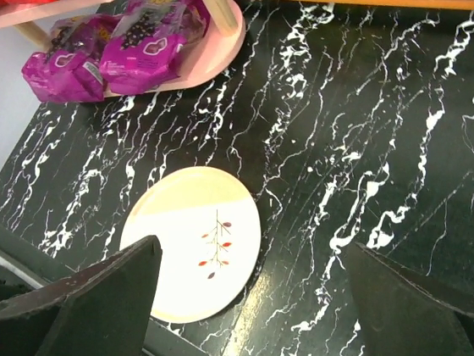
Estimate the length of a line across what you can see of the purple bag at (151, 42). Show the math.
Physical size: about 10.6 cm
Edges: (117, 25), (181, 58)
Apparent size = sqrt((181 - 117)^2 + (58 - 25)^2) = 72 px
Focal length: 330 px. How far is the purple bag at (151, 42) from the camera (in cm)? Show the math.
Distance = focal length * physical size / apparent size = 330 * 10.6 / 72 = 48.6 cm
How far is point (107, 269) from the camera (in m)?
0.11
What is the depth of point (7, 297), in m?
0.47
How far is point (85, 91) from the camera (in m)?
0.53
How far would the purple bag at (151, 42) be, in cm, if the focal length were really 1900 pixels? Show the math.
Distance = focal length * physical size / apparent size = 1900 * 10.6 / 72 = 279.7 cm
